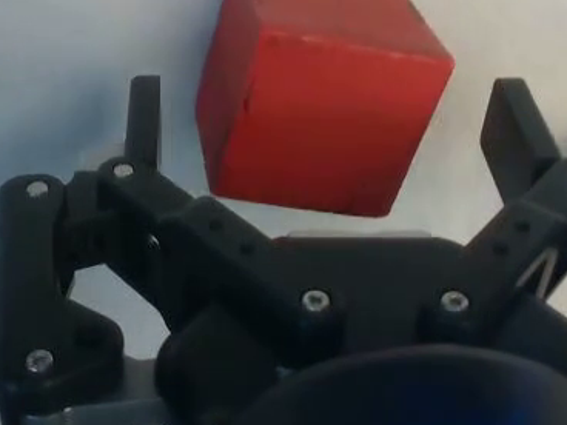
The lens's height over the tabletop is 25 centimetres.
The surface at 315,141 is 5 centimetres above the tabletop.
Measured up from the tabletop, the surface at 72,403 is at 15 centimetres.
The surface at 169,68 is 0 centimetres above the tabletop.
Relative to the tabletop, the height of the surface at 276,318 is 15 centimetres.
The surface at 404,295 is 15 centimetres above the tabletop.
